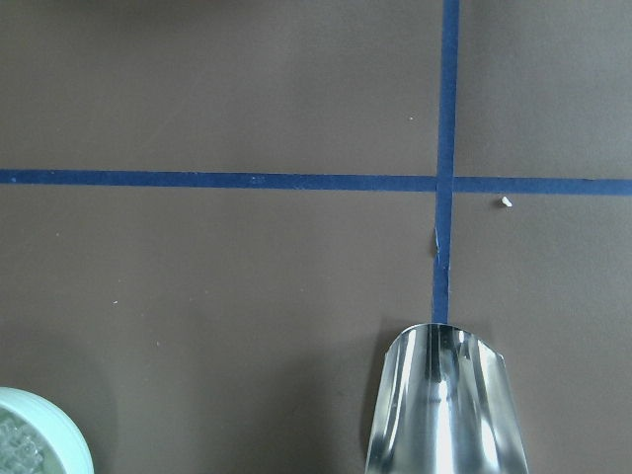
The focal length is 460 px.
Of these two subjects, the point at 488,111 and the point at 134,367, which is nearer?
the point at 488,111

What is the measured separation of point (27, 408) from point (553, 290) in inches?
12.97

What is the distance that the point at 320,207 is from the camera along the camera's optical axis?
0.975 ft

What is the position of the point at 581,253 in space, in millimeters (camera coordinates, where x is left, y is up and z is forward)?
(-166, -11, 286)

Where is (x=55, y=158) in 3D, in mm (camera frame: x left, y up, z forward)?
(177, 52, 308)

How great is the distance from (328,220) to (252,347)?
98mm

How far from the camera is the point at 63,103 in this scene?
0.307 metres

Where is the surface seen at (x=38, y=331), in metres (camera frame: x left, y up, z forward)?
(0.192, -0.066, 0.313)

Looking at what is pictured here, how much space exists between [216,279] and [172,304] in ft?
0.114

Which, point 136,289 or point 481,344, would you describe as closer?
point 481,344

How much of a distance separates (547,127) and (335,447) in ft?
0.808

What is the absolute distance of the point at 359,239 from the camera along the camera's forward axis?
11.64 inches

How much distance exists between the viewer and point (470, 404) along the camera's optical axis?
0.276 meters

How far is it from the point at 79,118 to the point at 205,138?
8.8cm

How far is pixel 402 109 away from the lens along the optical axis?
29.2 centimetres

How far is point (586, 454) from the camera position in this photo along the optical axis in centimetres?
28.9

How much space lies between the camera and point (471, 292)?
0.292m

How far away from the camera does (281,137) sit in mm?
298

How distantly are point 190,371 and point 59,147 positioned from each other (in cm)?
17.5

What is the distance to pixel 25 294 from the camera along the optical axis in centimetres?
31.3
